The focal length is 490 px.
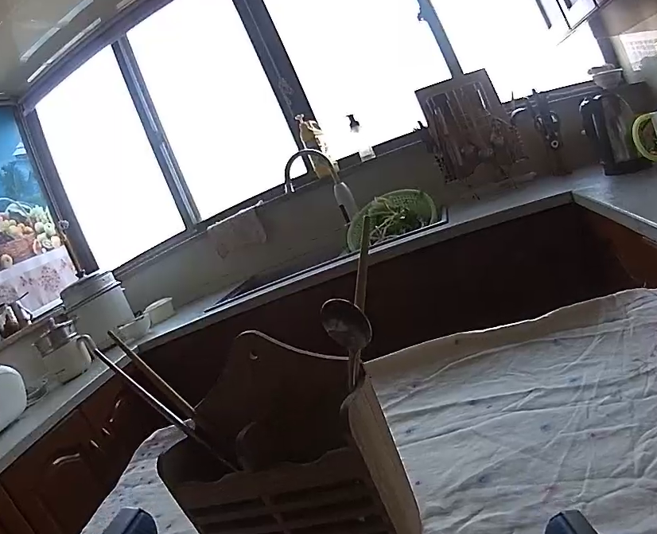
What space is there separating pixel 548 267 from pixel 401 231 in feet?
1.598

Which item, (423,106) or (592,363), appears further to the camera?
(423,106)

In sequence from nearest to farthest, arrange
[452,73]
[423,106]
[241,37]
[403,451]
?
[403,451]
[423,106]
[452,73]
[241,37]

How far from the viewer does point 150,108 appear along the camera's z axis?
2.192 meters

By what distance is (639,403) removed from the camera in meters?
0.351

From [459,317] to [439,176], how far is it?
649 mm

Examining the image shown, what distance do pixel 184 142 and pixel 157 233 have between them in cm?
47.1

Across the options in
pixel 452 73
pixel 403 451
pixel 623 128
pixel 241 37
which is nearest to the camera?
pixel 403 451

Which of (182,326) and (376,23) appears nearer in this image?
(182,326)

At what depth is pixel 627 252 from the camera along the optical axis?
0.839 m

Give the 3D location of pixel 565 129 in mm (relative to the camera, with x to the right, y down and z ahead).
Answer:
(781, -502, 1486)

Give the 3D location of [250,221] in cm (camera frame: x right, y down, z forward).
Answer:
(-31.3, -19.0, 198.0)

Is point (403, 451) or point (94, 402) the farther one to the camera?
point (94, 402)

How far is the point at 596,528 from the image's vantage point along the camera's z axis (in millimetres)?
250

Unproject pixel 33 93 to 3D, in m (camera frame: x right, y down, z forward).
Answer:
(-1.606, -1.052, 2.254)

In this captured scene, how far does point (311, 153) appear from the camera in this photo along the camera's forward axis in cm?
170.6

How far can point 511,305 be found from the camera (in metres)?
1.275

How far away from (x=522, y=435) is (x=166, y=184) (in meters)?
2.166

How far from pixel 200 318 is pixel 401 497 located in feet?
4.196

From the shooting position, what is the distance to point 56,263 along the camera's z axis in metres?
2.236

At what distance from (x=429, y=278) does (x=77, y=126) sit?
6.696 feet

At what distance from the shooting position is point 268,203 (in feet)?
6.406

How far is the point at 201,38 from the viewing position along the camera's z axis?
2074mm
